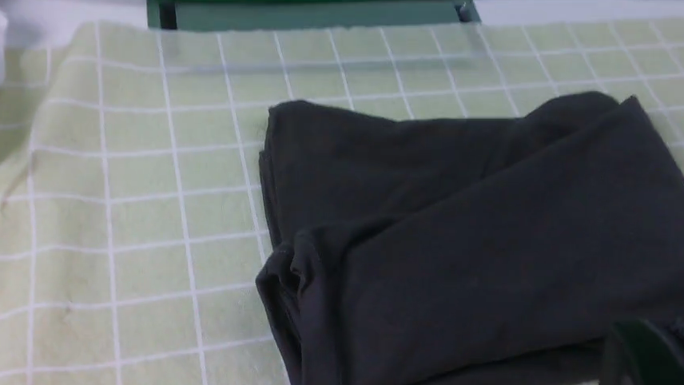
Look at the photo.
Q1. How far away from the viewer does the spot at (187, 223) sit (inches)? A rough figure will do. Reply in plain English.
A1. Looks like 20 inches.

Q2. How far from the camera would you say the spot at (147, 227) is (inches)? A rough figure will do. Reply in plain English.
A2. I'd estimate 19 inches.

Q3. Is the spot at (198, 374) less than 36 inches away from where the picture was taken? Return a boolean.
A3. True

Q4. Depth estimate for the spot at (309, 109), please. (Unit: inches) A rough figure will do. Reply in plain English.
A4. It's roughly 22 inches from the lens.

